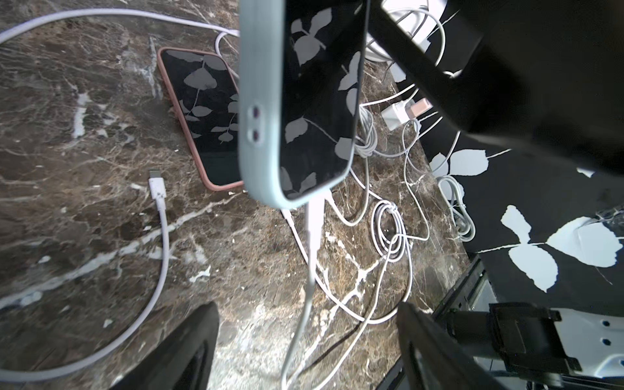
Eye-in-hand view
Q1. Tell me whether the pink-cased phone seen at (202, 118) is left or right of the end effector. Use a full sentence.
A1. For alignment with the pink-cased phone seen at (202, 118), the direction of travel is left.

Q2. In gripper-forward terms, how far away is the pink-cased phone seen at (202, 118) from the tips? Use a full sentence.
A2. The approach-axis offset between the TCP and the pink-cased phone seen at (202, 118) is 171 millimeters.

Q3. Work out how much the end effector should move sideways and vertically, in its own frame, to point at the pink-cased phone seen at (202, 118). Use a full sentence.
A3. The sideways and vertical offset from the gripper's axis to the pink-cased phone seen at (202, 118) is 107 millimeters left and 47 millimeters up.

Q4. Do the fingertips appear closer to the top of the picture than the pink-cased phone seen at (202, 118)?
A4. No.

